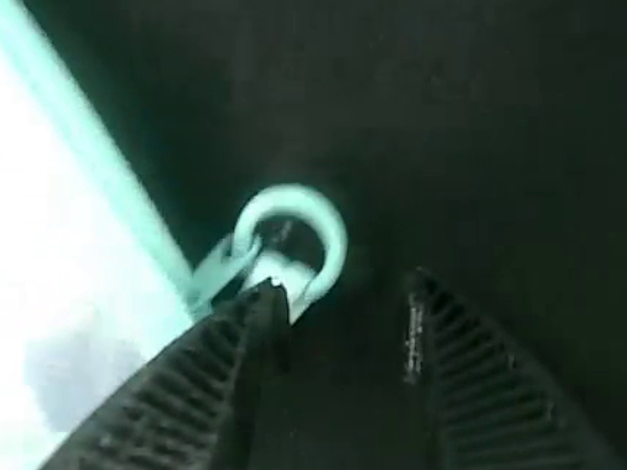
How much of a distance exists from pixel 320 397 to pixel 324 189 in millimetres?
47

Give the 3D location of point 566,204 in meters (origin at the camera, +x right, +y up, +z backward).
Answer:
(0.058, 0.007, -0.149)

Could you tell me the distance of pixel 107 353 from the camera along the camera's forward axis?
14.8 centimetres

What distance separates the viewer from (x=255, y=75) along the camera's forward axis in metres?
0.148

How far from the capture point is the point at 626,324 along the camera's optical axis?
14.9 cm

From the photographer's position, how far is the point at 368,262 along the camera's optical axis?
14.9 cm

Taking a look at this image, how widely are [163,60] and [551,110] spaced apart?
8.8cm

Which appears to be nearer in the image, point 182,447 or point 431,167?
point 182,447

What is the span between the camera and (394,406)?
0.150 metres

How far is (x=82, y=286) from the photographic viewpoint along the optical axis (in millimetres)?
148

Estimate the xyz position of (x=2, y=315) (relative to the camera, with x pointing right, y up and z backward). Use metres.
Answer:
(-0.067, -0.017, -0.148)

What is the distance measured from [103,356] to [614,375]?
114 mm

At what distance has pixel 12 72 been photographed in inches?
5.73

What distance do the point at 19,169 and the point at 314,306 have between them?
0.231 ft

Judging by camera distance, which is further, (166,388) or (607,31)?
(607,31)

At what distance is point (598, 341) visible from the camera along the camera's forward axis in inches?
5.88
